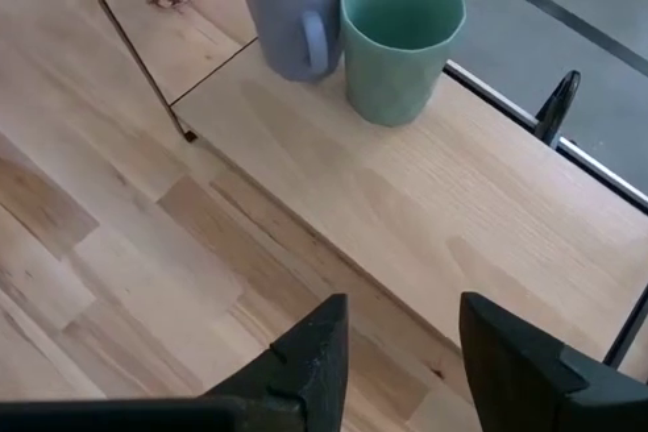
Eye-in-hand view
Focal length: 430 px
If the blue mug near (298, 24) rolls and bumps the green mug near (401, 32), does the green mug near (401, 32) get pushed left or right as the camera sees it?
right
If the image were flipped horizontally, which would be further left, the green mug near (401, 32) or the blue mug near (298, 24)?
the green mug
